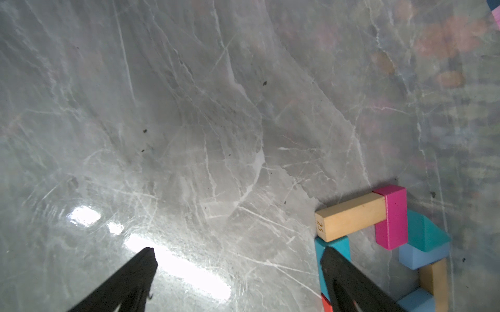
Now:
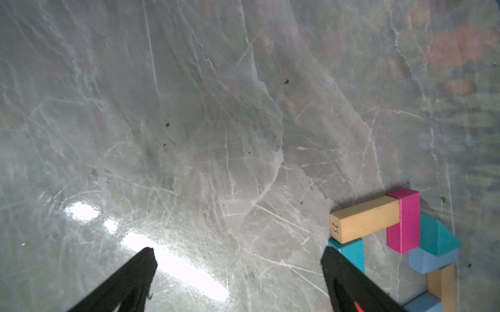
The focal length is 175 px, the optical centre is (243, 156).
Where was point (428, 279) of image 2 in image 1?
[420, 274]
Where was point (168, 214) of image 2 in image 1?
[150, 218]
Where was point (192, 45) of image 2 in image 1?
[167, 51]
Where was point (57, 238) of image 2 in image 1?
[40, 245]
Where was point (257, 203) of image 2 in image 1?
[239, 205]
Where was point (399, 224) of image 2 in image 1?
[386, 220]
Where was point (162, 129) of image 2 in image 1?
[140, 135]
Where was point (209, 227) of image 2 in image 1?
[192, 229]
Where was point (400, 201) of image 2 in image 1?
[386, 198]
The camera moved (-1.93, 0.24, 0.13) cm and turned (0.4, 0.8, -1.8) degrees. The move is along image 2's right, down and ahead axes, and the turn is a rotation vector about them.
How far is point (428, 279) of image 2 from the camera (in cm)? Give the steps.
Same point in image 1: (420, 274)
Lens distortion: small, but non-square pixels can throw off triangulation
Estimated depth ≈ 22.8 cm
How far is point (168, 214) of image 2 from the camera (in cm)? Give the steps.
Same point in image 1: (150, 218)
Lens distortion: small
With the camera's turn undone = (150, 218) rotated by (-0.4, -0.8, 1.8) degrees = (145, 217)
Disparity in x = 145 - 168 = -23 px
Pixels from centre = 145 - 243 = -98 px
Depth = (focal length · move right - pixels from centre · move ahead) / disparity = (175 · (-1.93) - (-98) · 0.13) / (-23) = (-337.75 - (-12.74)) / (-23) = -325.01 / (-23) = 14.1 cm
